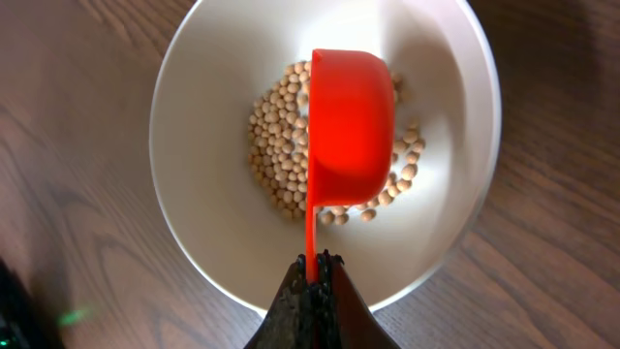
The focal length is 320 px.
(1) From where this photo was taken, how far away is point x=113, y=104 (centimetres)? Number only.
Solution: 34.7
(2) which one is more distant point x=593, y=86 or point x=495, y=77
Solution: point x=593, y=86
(3) delta depth point x=106, y=97 vs point x=315, y=190 (centimetres)? Number only.
Solution: 25.4
(4) Distance from camera to point x=129, y=156 minus distance to point x=619, y=229: what is it (centimetres)? Number only.
Solution: 16.8
